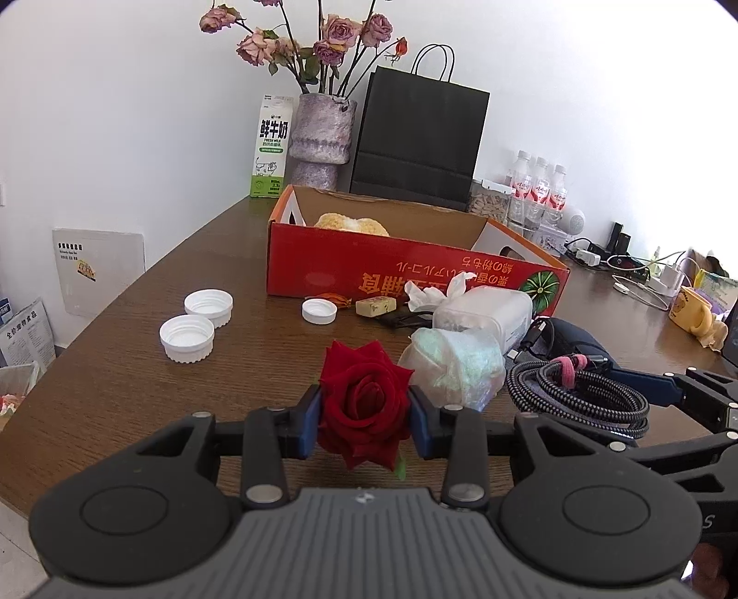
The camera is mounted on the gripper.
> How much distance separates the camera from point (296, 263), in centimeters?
30.0cm
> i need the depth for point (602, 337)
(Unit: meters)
0.378m
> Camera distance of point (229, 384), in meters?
0.208m
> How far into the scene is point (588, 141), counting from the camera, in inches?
29.1in
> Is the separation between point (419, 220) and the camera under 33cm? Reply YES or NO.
NO
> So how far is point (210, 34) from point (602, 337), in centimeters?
102.5cm
